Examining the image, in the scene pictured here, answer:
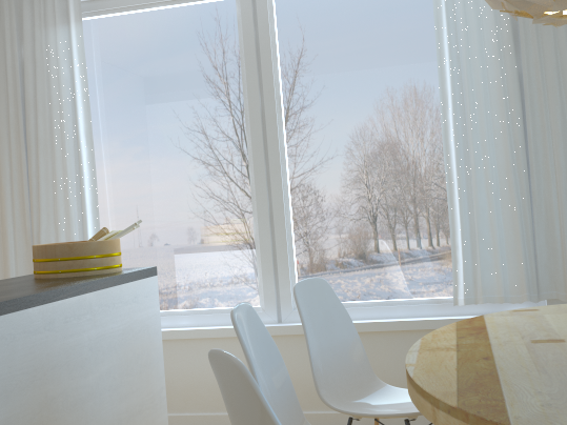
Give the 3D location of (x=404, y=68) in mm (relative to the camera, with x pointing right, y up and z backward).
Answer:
(640, 767, -5027)

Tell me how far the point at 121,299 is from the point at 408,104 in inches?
82.8

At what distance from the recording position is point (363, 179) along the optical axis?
5.07 meters

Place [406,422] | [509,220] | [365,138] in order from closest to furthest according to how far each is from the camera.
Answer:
[406,422] < [509,220] < [365,138]

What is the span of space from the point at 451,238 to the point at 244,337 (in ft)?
8.13

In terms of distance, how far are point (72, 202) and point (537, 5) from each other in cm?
326

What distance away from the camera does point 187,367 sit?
5165 mm

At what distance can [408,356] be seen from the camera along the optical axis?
2.64 meters

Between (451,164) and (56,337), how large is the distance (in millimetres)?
2522

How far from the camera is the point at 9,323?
271cm

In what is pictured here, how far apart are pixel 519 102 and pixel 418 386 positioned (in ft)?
9.23

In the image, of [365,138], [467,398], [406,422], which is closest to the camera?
[467,398]

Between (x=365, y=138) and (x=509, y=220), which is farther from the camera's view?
(x=365, y=138)

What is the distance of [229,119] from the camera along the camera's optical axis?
5199mm

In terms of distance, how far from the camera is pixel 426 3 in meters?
5.00

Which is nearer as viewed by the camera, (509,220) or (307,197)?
(509,220)

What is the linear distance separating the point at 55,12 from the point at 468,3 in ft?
7.46

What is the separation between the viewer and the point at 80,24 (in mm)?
5225

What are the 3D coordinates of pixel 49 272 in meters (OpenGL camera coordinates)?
(-0.95, -0.25, -3.75)

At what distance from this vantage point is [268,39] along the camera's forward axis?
5.12m

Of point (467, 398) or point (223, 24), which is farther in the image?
point (223, 24)

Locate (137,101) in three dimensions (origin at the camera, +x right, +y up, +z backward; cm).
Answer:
(-84, 64, -529)

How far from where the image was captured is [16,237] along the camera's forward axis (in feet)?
17.2
